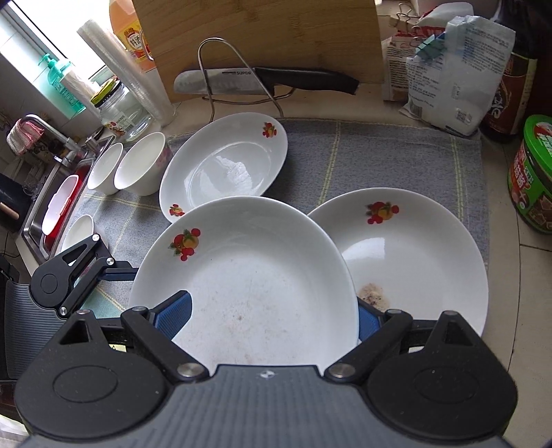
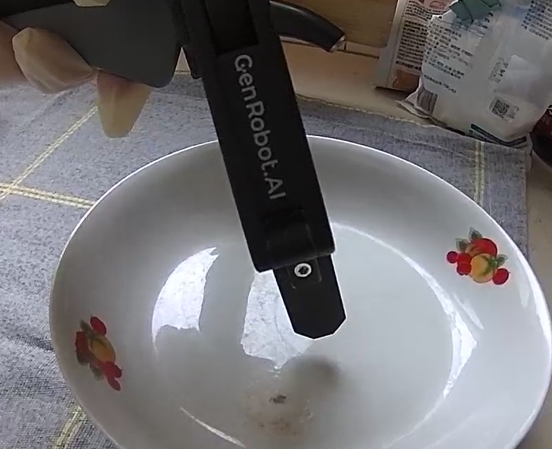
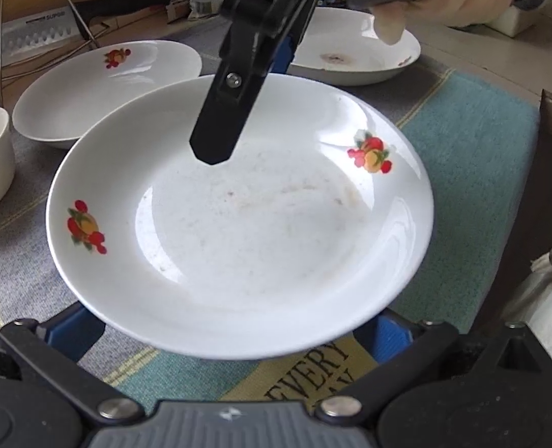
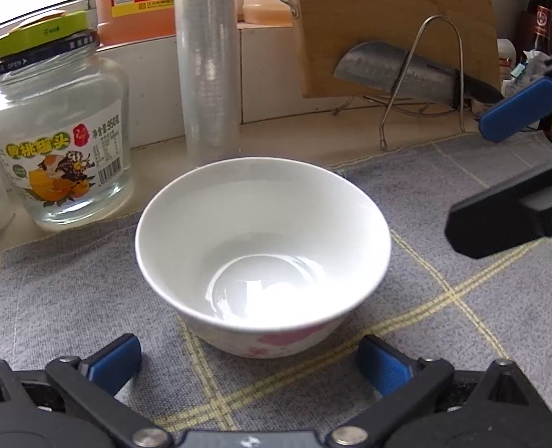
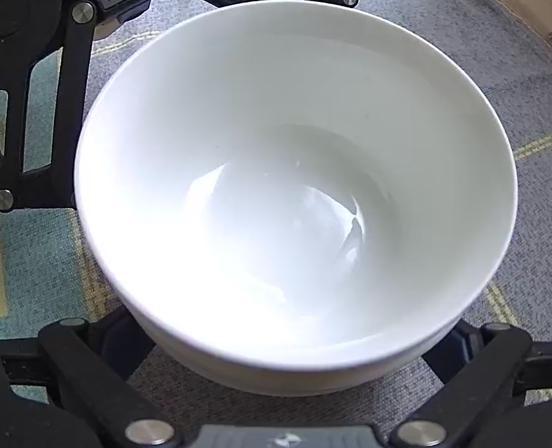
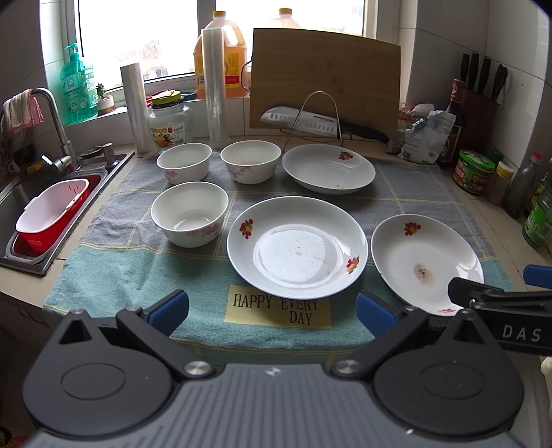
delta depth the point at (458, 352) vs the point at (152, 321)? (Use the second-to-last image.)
Close to 0.024 meters.
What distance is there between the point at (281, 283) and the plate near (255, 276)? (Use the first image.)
It comes to 0.018 meters.
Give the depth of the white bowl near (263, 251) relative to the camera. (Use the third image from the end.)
0.192 meters from the camera.
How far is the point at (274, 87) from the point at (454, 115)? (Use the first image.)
Just about 0.228 meters.
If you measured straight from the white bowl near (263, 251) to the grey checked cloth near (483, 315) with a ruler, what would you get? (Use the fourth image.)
About 0.140 meters, straight-line.
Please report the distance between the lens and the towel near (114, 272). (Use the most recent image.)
It's about 0.312 meters away.
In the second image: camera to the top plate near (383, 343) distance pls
Around 0.163 meters.
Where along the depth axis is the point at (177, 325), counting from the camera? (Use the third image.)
It's about 0.130 meters away.
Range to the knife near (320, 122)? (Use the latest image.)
Its depth is about 0.529 meters.
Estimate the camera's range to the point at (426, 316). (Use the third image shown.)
0.189 meters or so.
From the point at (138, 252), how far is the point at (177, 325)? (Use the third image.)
Around 0.049 meters, point to point.
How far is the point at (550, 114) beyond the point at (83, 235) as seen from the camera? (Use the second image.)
Just about 0.178 meters.
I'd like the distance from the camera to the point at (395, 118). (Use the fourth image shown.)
0.395 meters.
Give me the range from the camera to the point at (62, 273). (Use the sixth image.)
Close to 0.300 meters.
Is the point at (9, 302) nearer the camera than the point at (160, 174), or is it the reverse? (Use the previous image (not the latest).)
The point at (160, 174), it seems.
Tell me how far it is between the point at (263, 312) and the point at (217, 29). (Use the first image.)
About 0.348 meters, straight-line.
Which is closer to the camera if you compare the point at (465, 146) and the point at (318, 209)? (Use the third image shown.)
The point at (318, 209) is nearer the lens.
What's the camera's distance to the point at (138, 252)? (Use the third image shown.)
0.163 meters, roughly.
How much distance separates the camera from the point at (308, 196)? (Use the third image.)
0.193 meters, roughly.
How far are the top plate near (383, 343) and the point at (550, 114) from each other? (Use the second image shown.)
Looks like 0.267 meters.
